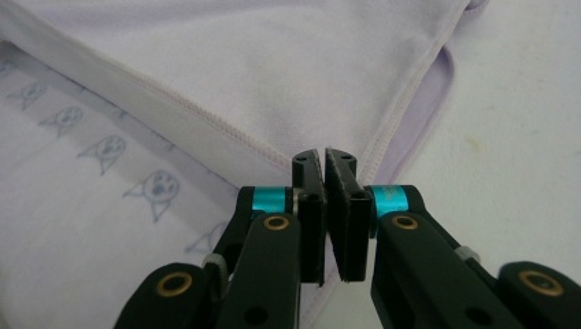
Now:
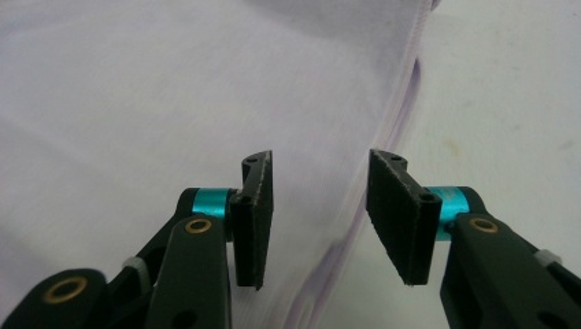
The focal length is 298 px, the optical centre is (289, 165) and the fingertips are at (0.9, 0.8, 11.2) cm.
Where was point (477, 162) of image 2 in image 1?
[495, 159]
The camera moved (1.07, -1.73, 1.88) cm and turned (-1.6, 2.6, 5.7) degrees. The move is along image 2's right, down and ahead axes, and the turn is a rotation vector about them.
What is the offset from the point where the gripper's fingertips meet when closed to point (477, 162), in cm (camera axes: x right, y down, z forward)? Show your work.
In image 1: (495, 159)
Lens distortion: small
Corrected for the turn = (495, 159) rotated by (1.6, -2.6, -5.7) degrees = (474, 132)
Parallax in y = 132 − 162 = -30 px
Pixels from centre = 132 − 165 = -33 px
Depth = (focal length × move down − pixels from centre × move ahead) / parallax = (298 × (-1.73) − (-33) × 1.88) / (-30) = (-515.54 − (-62.04)) / (-30) = -453.5 / (-30) = 15.1 cm
Right of the camera = (x − centre x) × depth / focal length = (477 − 289) × 15.1 / 298 = 9.5 cm
Down from the camera = (y − centre y) × depth / focal length = (162 − 165) × 15.1 / 298 = -0.2 cm
Offset = (right, down, depth) − fingertips = (9.5, -0.2, 15.1) − (0.9, 0.8, 11.2) = (8.6, -1.0, 3.9) cm
Between the fingers? no
